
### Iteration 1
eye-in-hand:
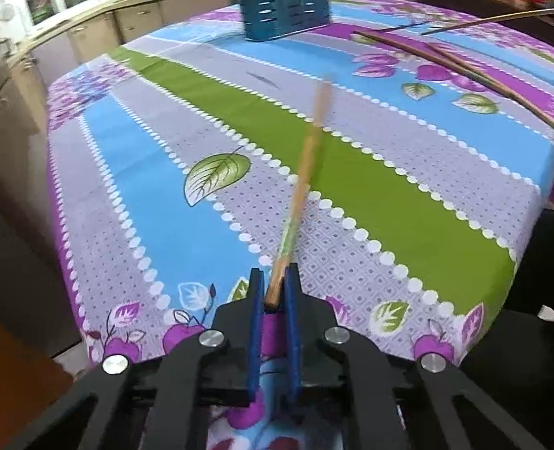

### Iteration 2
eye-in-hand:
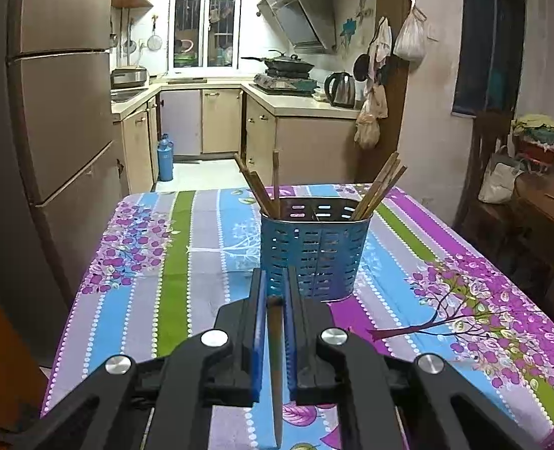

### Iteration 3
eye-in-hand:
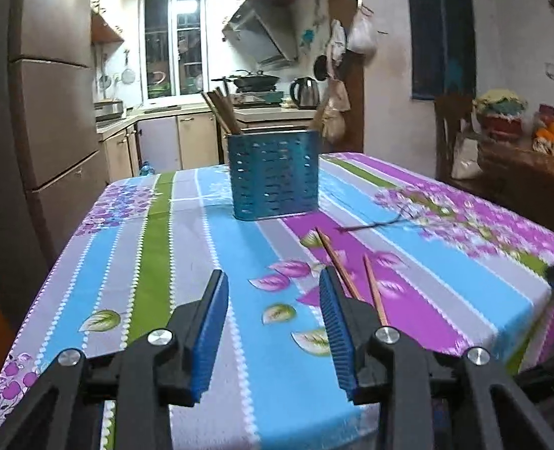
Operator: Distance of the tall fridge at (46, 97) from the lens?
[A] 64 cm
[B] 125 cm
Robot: A
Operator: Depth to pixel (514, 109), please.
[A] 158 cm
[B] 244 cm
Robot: A
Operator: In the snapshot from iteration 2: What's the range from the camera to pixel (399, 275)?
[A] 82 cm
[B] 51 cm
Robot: B
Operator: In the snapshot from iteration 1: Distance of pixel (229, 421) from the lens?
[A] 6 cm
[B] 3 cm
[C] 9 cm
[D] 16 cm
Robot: C
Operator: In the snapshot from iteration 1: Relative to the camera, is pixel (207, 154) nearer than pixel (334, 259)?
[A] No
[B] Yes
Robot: A
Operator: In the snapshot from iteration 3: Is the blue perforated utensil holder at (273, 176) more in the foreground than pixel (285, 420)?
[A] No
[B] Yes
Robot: A
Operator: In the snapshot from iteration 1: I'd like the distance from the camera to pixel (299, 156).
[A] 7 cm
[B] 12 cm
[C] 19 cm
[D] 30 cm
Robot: C
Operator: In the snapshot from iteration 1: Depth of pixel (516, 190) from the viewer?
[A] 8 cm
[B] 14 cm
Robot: B
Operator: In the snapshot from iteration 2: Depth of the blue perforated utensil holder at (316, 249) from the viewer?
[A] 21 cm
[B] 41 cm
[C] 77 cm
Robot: B
